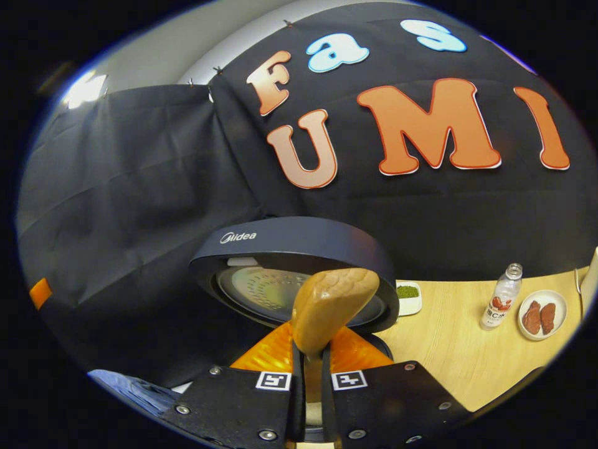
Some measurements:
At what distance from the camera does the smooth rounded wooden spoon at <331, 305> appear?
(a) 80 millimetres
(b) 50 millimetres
a
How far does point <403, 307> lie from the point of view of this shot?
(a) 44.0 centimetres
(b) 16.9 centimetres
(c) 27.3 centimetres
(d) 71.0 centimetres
a
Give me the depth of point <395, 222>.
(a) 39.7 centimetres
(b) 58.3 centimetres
b
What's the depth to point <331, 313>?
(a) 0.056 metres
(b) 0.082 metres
b
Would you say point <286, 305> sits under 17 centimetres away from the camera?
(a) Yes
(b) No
b
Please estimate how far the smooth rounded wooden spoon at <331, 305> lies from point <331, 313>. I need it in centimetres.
0.6 centimetres
